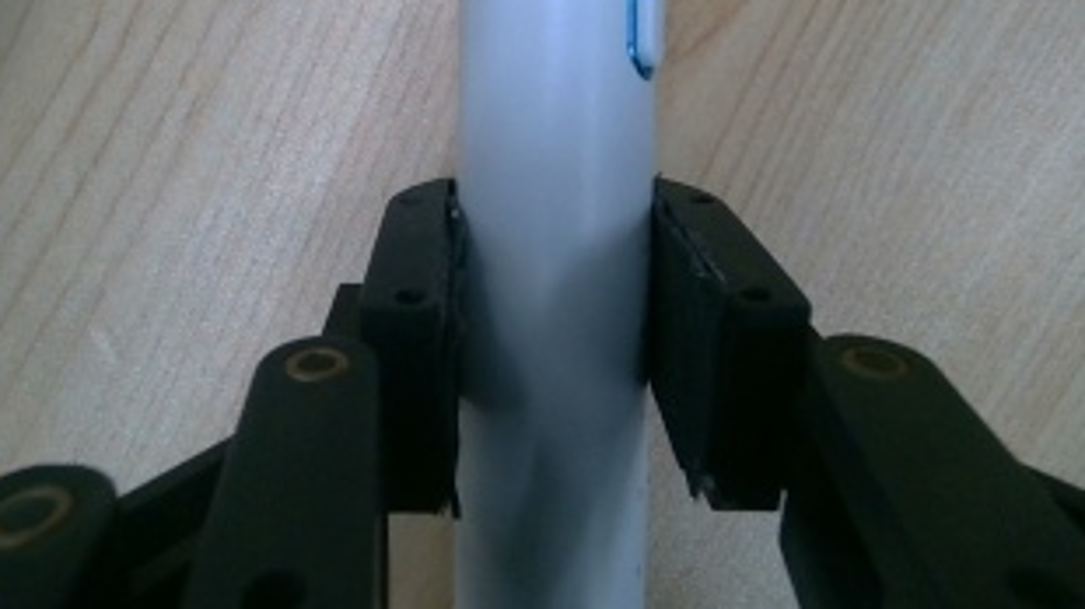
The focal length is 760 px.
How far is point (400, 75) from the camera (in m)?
0.11
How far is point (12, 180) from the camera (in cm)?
11.2
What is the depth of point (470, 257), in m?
0.09
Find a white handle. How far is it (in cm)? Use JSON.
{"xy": [554, 96], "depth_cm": 8.4}
